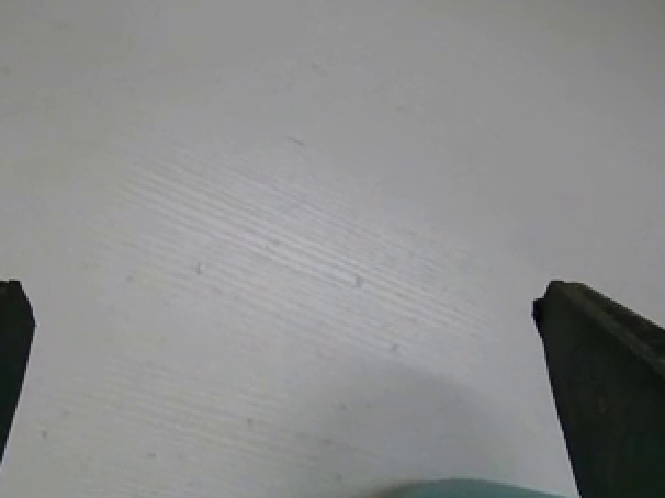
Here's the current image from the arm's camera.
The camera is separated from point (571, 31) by 546 millimeters.
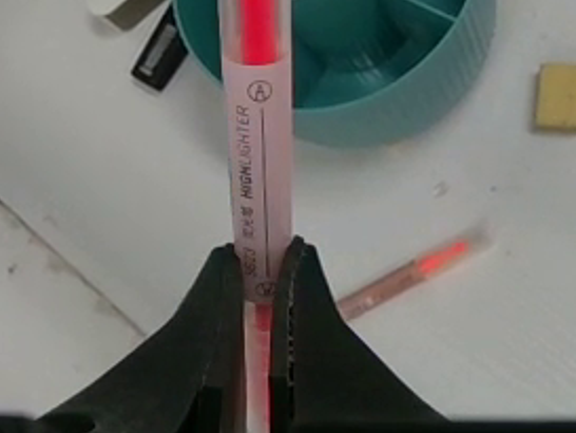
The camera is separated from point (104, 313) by 484 millimeters.
